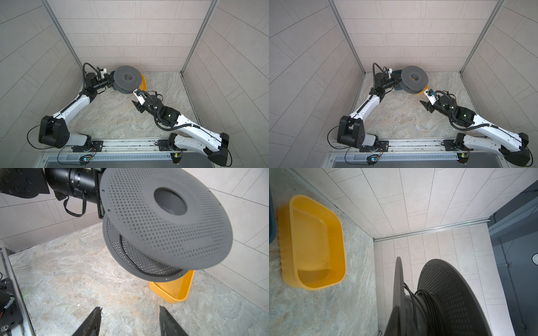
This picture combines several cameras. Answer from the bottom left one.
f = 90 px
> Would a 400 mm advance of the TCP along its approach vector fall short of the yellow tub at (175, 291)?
Nope.
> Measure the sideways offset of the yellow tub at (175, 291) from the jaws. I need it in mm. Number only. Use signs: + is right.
+216
